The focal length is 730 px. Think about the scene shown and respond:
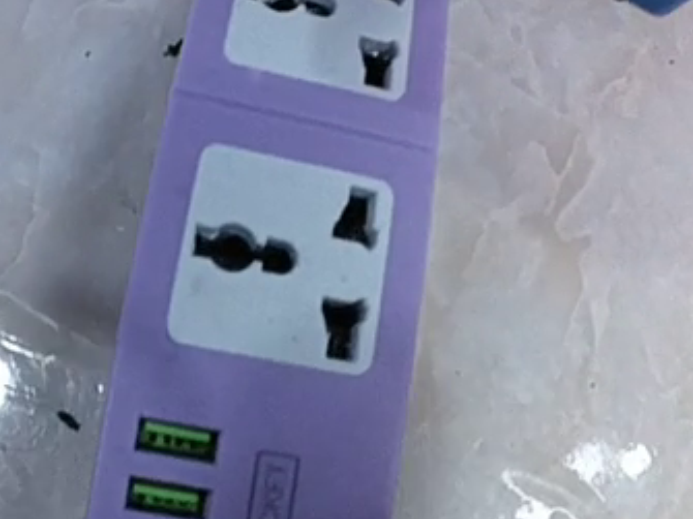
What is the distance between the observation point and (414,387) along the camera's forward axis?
5.97 inches

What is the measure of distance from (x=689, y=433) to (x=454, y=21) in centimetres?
11.8

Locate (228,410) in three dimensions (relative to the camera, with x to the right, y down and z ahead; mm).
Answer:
(-18, 24, 111)

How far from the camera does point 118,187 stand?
145 mm

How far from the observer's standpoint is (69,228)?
0.461 ft

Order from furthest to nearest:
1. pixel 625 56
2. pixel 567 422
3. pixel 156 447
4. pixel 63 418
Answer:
1. pixel 625 56
2. pixel 567 422
3. pixel 63 418
4. pixel 156 447

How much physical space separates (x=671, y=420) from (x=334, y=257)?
0.335 feet

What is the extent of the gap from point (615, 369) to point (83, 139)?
13.1cm

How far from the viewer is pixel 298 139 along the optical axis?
12.4 cm

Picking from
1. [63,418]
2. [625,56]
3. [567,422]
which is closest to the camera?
[63,418]

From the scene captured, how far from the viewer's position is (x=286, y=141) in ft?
0.405

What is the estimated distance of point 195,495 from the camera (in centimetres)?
10.9

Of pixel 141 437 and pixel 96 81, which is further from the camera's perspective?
pixel 96 81

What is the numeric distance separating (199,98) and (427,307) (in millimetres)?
67

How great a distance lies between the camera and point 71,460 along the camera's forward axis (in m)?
0.131

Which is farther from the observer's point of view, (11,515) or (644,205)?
(644,205)

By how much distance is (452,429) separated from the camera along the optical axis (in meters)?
0.152

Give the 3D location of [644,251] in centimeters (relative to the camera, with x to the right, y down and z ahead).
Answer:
(7.5, -0.2, 17.4)

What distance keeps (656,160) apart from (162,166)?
0.427 ft

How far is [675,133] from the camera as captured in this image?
0.608 ft

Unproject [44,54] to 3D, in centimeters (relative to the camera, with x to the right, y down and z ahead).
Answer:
(-6.6, -4.5, 14.7)

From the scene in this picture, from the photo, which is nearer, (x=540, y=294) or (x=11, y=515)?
(x=11, y=515)

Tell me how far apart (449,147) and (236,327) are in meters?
0.075
